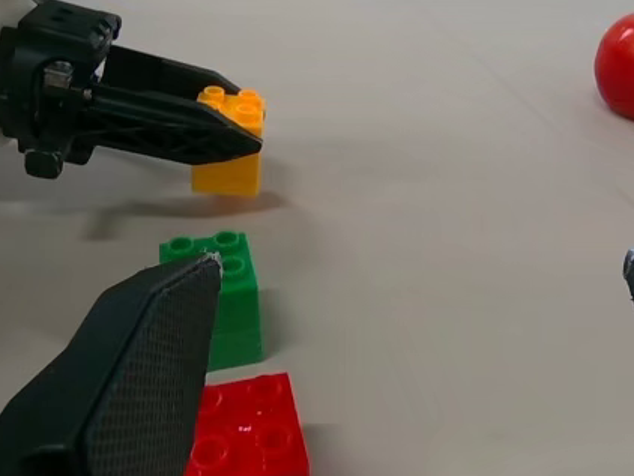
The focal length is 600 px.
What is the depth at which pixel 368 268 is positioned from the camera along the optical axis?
0.264 m

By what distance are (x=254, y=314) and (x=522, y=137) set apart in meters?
0.237

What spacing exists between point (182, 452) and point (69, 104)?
0.644 feet

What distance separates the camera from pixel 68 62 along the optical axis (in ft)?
0.789

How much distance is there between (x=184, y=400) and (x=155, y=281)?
1.7cm

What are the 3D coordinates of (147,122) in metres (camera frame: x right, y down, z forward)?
(-0.070, -0.048, 0.252)

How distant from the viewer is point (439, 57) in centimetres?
47.0

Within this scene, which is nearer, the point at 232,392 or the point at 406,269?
the point at 232,392

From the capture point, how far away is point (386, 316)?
0.241 m

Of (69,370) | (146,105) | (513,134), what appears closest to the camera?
(69,370)

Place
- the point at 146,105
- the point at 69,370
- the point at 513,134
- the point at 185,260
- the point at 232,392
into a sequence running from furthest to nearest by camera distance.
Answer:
the point at 513,134 → the point at 146,105 → the point at 232,392 → the point at 185,260 → the point at 69,370

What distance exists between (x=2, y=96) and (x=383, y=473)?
0.658 feet

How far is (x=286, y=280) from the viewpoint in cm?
25.7

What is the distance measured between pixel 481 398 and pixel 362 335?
5.1cm

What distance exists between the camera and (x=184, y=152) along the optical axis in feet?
0.869

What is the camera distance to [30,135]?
25.1 centimetres

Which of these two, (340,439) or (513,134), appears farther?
(513,134)

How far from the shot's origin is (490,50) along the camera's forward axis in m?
0.488

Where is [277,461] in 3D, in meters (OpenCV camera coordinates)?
(-0.010, 0.057, 0.156)

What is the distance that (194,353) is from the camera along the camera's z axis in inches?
3.59

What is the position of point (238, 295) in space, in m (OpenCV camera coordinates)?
(-0.026, 0.019, 0.205)

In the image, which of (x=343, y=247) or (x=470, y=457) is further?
(x=343, y=247)

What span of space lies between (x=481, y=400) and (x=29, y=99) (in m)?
0.207
